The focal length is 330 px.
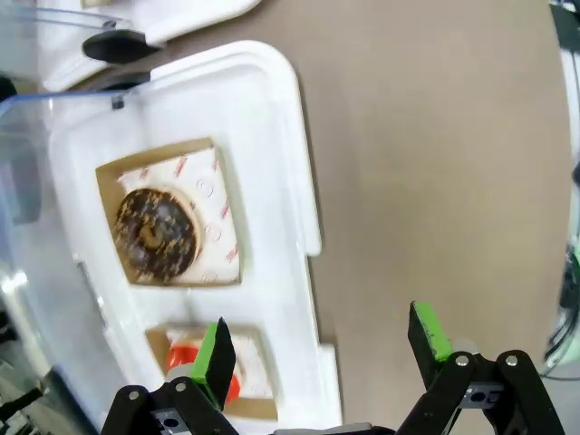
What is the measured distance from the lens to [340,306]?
12.13 inches

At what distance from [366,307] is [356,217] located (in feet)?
0.295

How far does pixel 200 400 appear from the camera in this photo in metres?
0.085

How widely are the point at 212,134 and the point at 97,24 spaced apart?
0.606 ft

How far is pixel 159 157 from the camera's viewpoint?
0.287 m

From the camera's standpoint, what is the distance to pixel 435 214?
0.861 feet

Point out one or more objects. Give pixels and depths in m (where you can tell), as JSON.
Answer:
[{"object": "red donut", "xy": [177, 362]}, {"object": "chocolate donut", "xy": [156, 234], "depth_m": 0.296}]

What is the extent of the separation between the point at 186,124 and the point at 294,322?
0.216 meters

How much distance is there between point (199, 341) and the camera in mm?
328

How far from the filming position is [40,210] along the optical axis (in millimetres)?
321

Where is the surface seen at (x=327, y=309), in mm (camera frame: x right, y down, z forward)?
(37, 85, 312)

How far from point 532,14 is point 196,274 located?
0.407 m

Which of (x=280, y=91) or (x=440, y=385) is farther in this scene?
(x=280, y=91)

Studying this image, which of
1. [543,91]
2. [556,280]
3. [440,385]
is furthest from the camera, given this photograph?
[556,280]

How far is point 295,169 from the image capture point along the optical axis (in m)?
0.254

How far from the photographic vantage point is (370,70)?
0.241 meters

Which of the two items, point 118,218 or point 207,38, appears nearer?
point 207,38

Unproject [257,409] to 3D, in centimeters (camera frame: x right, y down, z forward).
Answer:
(-3.8, 22.6, 35.2)
